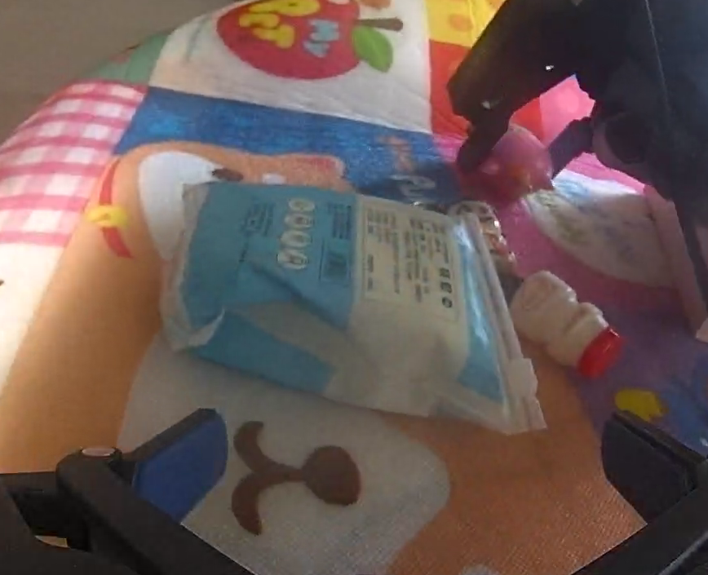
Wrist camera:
Query: Estimate the true distance between pixel (546, 31) and pixel (290, 138). Answer in a sentence.
Result: They're about 17.6 cm apart.
Query: Measure pixel (247, 90) to pixel (333, 418), straight line. Answer in a sentence.
Result: My estimate is 28.1 cm.
Query: Depth estimate for pixel (126, 542), please. Tell me briefly.
Result: Around 7.1 cm.
